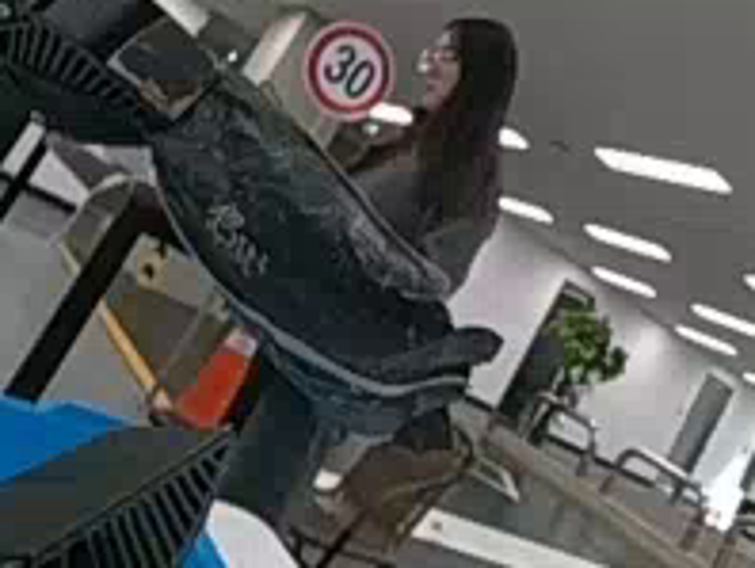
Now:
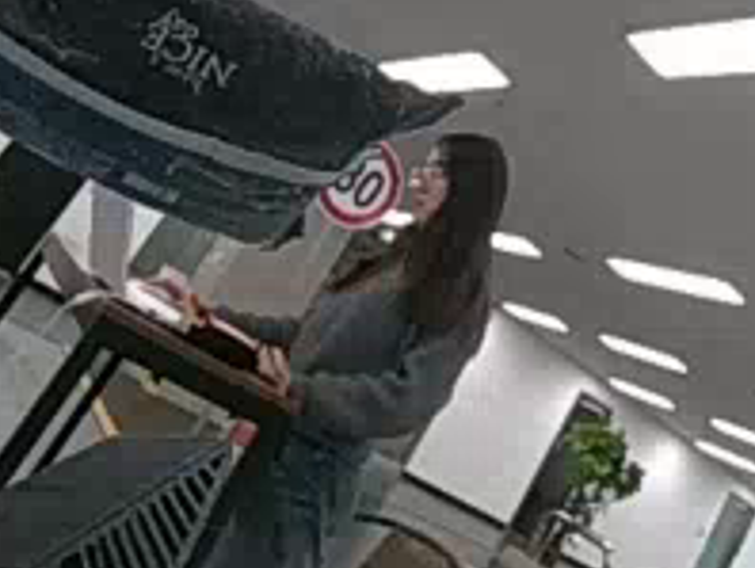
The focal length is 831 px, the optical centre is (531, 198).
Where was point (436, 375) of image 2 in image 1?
[456, 254]
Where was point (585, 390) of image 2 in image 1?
[569, 279]
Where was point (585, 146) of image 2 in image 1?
[576, 35]
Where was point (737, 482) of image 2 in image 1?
[715, 364]
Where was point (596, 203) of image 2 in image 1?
[586, 94]
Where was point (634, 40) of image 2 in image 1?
out of view
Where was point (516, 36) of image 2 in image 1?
out of view
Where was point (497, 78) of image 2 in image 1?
out of view
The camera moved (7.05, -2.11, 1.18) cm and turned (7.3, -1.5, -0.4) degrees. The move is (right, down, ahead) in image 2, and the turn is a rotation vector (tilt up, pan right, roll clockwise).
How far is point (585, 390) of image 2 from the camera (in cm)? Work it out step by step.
In image 1: (569, 279)
Lens distortion: small
Without the rotation = (569, 279) rotated by (-7.3, 1.5, 0.4) degrees = (591, 388)
Shift in x = 591 - 585 = 6 px, too small to triangulate
Depth: about 755.4 cm
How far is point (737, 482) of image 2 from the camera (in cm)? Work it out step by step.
In image 1: (715, 364)
Lens distortion: small
Without the rotation = (715, 364) rotated by (-7.3, 1.5, 0.4) degrees = (743, 480)
Shift in x = 743 - 737 = 6 px, too small to triangulate
Depth: about 743.6 cm
